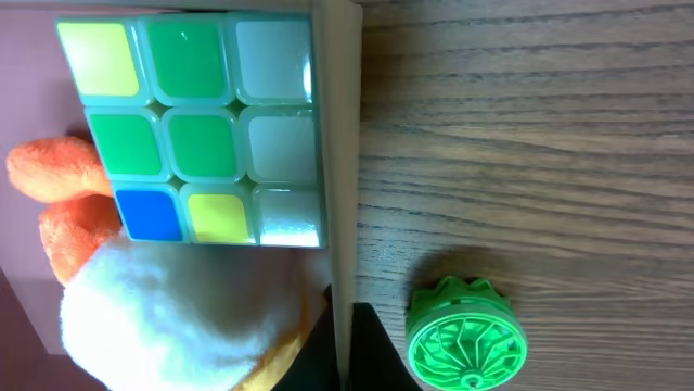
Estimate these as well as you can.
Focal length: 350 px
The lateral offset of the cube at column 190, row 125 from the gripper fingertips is 4 centimeters left.
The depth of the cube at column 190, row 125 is 8 centimeters.
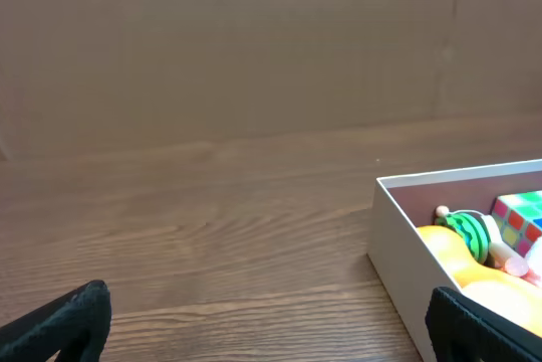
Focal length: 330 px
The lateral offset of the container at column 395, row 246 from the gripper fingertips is 10 centimeters right.
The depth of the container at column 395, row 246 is 27 centimeters.
